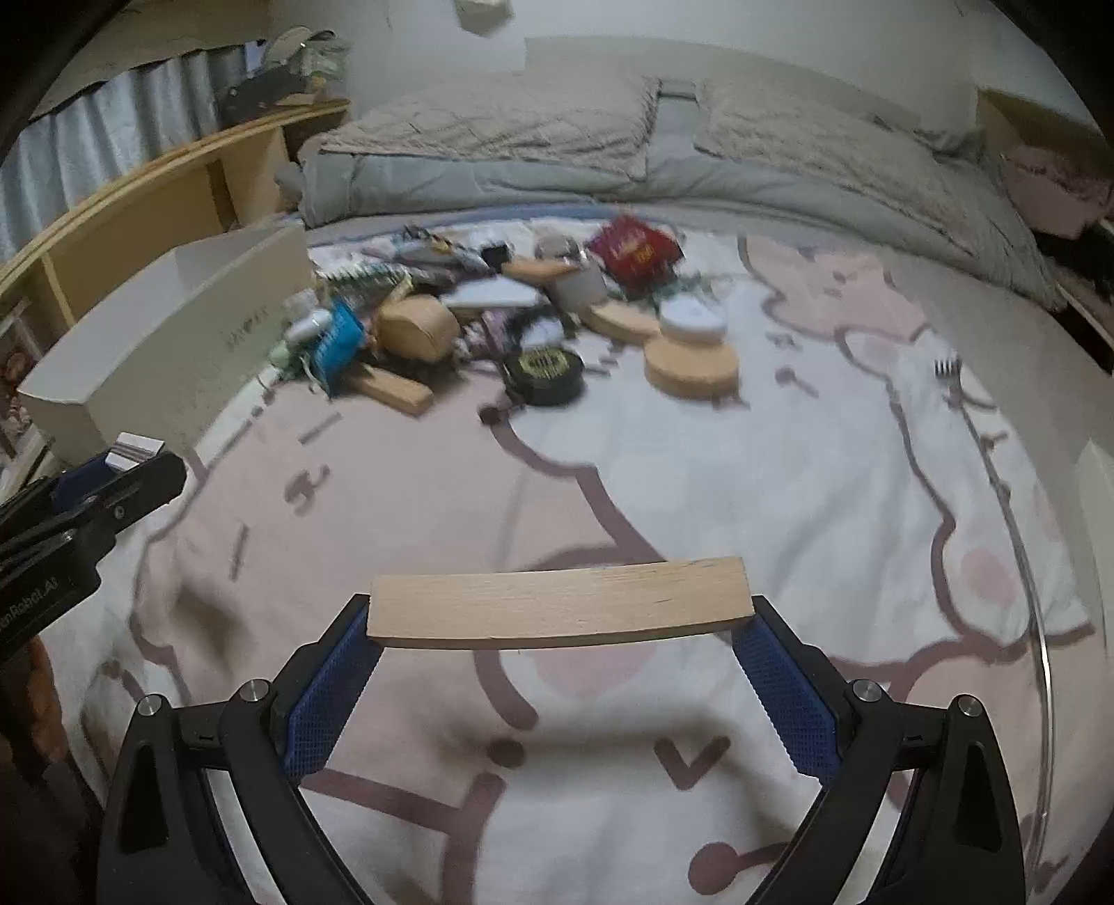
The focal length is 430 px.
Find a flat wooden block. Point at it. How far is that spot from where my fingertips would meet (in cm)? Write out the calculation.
Where the fingertips would meet: at (564, 597), depth ~ 12.9 cm
Flat wooden block: at (561, 604), depth ~ 9.8 cm
Forward = object depth - fingertip depth = 9.8 - 12.9 = -3.1 cm
Right of the fingertips ~ -0.1 cm
Down from the fingertips ~ -0.7 cm
Straight-line distance = sqrt(forward**2 + right**2 + down**2) = sqrt((-3.1)**2 + (-0.1)**2 + (-0.7)**2) = 3.2 cm
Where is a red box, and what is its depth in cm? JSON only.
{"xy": [634, 251], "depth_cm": 33.5}
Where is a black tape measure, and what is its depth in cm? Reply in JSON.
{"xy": [547, 373], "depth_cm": 26.1}
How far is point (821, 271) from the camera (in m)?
0.41
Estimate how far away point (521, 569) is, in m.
0.19
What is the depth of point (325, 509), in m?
0.21
